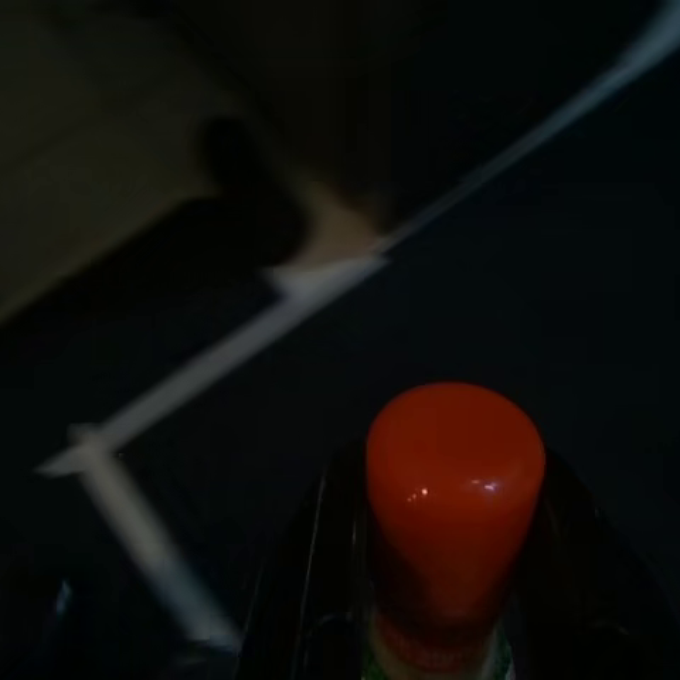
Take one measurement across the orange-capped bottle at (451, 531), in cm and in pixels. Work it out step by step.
Real span ≈ 2.0 cm
Edge pixels: (373, 531), (526, 531)
Span in pixels = 526 − 373 = 153 px
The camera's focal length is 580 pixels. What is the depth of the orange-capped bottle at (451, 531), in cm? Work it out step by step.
Depth = focal length × real span ÷ span in pixels = 580 × 2.0 ÷ 153 = 7.6 cm
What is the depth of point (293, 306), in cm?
60.5
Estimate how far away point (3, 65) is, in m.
0.87
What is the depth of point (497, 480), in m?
0.07
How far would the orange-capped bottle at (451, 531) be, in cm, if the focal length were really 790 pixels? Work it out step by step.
Depth = focal length × real span ÷ span in pixels = 790 × 2.0 ÷ 153 = 10.3 cm
